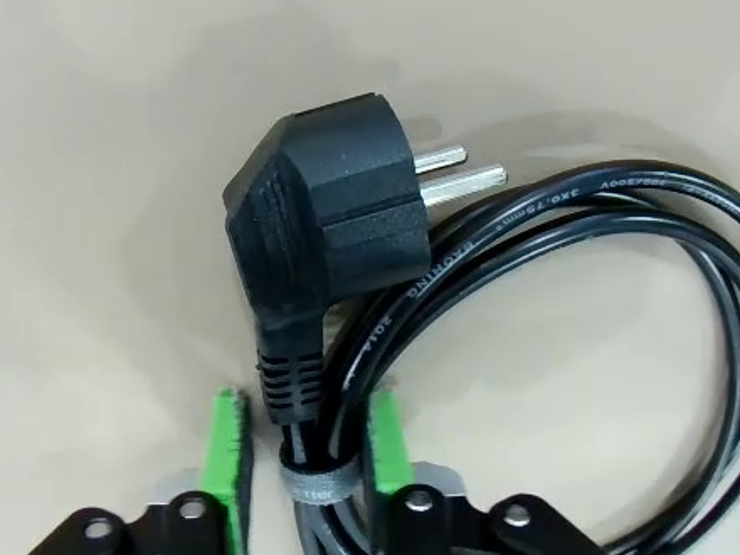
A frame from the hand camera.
> Give the depth of the spot at (328,387) relative to the camera.
Estimated at 135 millimeters.
> Does the spot at (665,458) appear deeper in the image than the spot at (491,278)? True or false?
true
> Between the spot at (491,278) and the spot at (305,152), what's the distance?
About 55 millimeters apart.
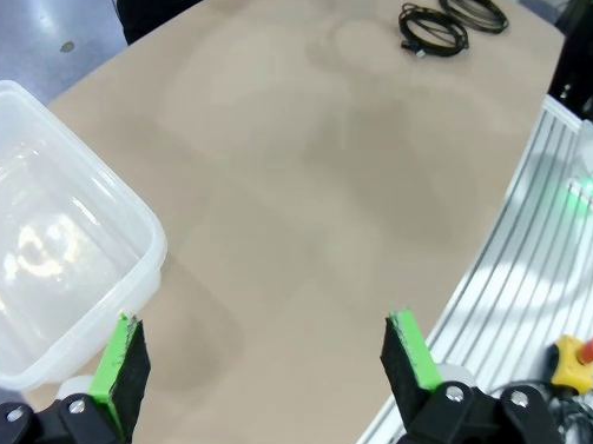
> Give the depth of the spot at (229,154) relative to the camera.
Estimated at 534 millimeters.
> Does the spot at (100,244) appear deeper in the image than the spot at (421,40)? True or false?
false
> Between the spot at (489,290) and the spot at (531,244), what's the distance?
About 141 millimeters apart.
